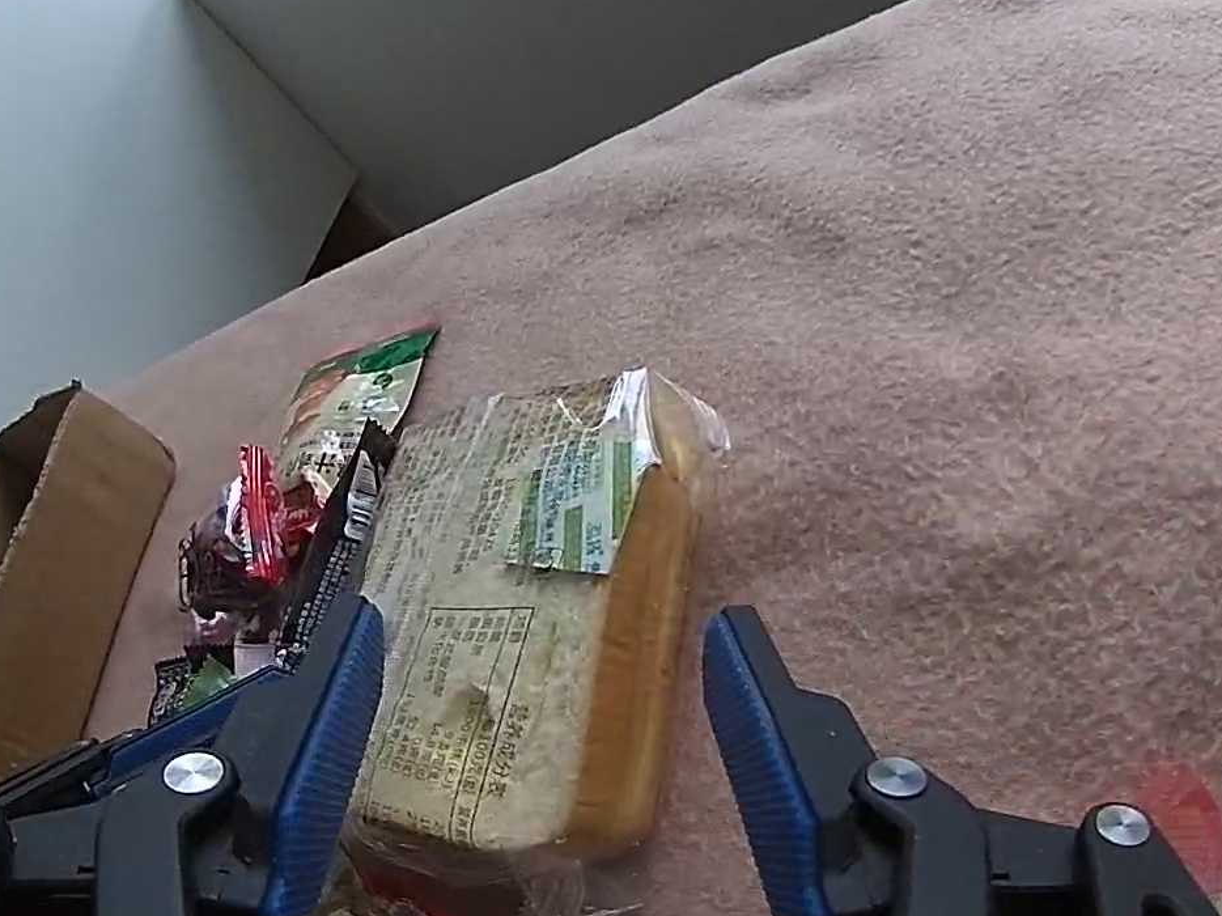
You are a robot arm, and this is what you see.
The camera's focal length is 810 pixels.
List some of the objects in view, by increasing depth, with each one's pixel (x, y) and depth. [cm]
- packaged bread loaf: [527, 568], 16.7 cm
- black snack packet: [334, 552], 21.3 cm
- red snack packet: [259, 530], 24.2 cm
- green snack bag: [332, 402], 29.5 cm

